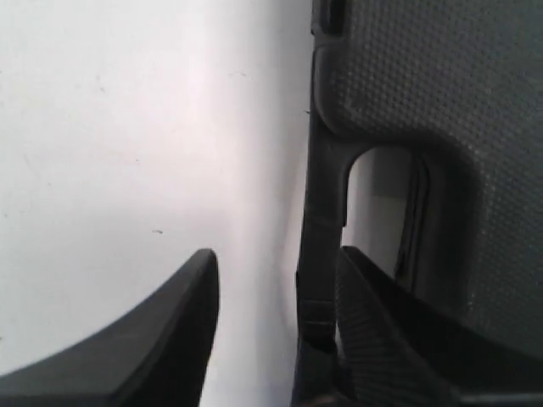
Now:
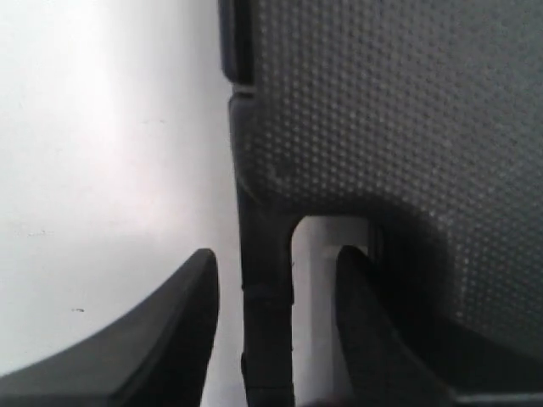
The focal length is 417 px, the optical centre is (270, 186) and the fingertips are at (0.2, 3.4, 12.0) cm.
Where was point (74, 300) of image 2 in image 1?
[154, 223]
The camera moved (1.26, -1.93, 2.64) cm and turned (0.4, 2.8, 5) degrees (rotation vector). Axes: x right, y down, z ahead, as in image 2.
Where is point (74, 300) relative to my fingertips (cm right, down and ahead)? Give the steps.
Match in image 1: (154, 223)
Lens distortion: small
Corrected for the turn = (154, 223) rotated by (-0.4, -2.8, -5) degrees = (136, 238)
Parallax in x = 136 - 74 = 62 px
Pixels from centre = 136 - 270 = -134 px
Depth = (focal length * move right - pixels from centre * move ahead) / parallax = (417 * 1.26 - (-134) * 2.64) / 62 = (525.42 - (-353.76)) / 62 = 879.18 / 62 = 14.2 cm
Right of the camera = (x - centre x) * depth / focal length = (74 - 270) * 14.2 / 417 = -6.7 cm
Down from the camera = (y - centre y) * depth / focal length = (300 - 186) * 14.2 / 417 = 3.9 cm
From the fingertips = (right, down, depth) - fingertips = (-6.7, 3.9, 14.2) - (0.2, 3.4, 12.0) = (-6.9, 0.5, 2.2) cm
Is that point where the fingertips would close? no
